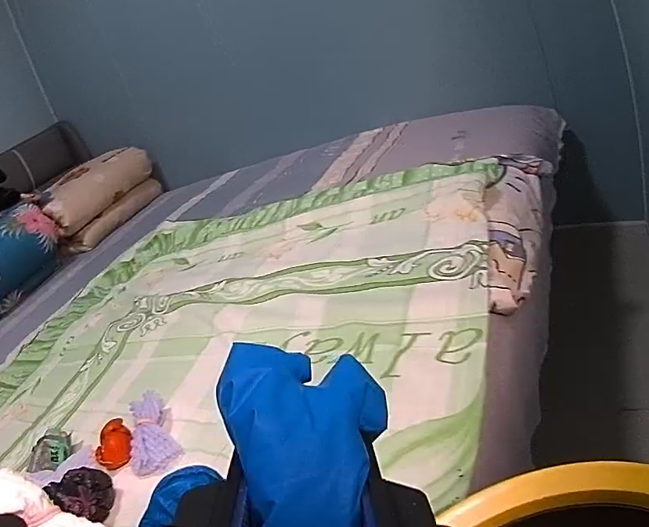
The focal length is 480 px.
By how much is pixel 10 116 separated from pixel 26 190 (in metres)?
0.509

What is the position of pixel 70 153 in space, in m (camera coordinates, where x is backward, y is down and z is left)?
(-2.405, -0.663, 1.412)

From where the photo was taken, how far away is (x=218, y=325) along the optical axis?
736 millimetres

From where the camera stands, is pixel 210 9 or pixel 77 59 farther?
pixel 77 59

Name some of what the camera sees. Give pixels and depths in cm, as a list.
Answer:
- blue plastic wrapper [305, 435]: 9.9 cm

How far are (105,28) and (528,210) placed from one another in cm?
211.7

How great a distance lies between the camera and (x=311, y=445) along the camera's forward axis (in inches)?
3.80

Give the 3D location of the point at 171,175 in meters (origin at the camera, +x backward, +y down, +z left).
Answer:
(-2.288, -0.449, 0.754)

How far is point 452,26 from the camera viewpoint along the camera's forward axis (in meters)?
1.417

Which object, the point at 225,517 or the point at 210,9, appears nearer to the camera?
the point at 225,517

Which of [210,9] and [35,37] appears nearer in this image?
[210,9]

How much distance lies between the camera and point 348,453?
98mm

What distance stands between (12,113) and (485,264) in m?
2.654

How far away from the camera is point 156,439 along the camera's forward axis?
511mm

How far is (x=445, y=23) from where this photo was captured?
1423 mm

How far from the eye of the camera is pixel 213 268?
1.003 meters

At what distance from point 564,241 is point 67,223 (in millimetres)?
1868

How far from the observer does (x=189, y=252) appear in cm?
115.2
